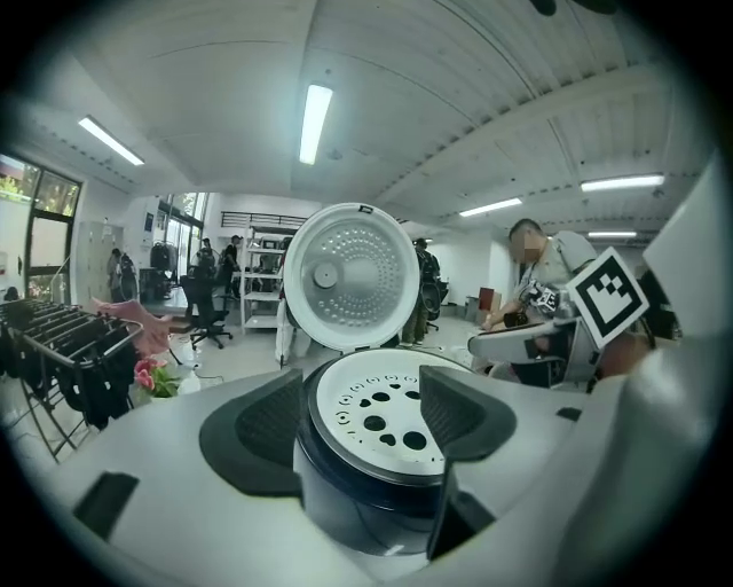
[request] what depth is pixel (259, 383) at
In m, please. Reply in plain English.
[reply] Relative to the camera, pixel (259, 383) sits at a depth of 0.06 meters.
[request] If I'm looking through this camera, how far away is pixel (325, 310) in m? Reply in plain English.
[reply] Pixel (325, 310) sits 0.29 meters from the camera.
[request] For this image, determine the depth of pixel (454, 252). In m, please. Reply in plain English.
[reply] In camera coordinates, pixel (454, 252) has a depth of 5.03 meters.
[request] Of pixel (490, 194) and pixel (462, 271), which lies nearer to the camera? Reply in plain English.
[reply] Comparing how far pixel (490, 194) and pixel (462, 271) are from the camera, the nearer is pixel (490, 194).
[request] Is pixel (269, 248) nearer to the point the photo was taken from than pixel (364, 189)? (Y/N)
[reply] Y
